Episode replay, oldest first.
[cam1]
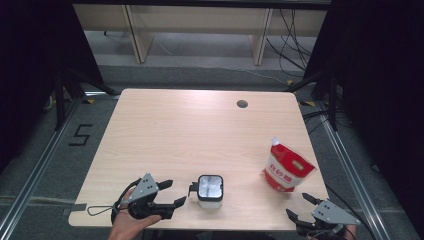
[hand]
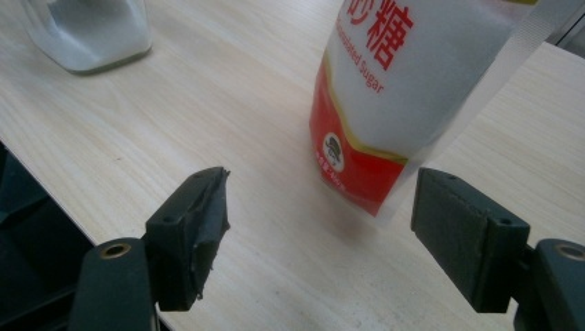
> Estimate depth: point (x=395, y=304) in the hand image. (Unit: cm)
15.9 cm
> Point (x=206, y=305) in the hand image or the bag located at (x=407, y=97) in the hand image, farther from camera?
point (x=206, y=305) in the hand image
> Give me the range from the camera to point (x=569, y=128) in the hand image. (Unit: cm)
30.6 cm
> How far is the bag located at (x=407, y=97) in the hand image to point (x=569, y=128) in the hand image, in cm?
30.7 cm
